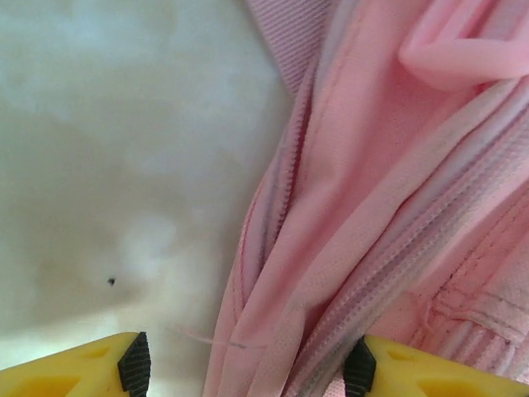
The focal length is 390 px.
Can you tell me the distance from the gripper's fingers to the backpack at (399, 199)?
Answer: 5.1 centimeters, roughly.
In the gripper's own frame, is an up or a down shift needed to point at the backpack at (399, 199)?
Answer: Go up.
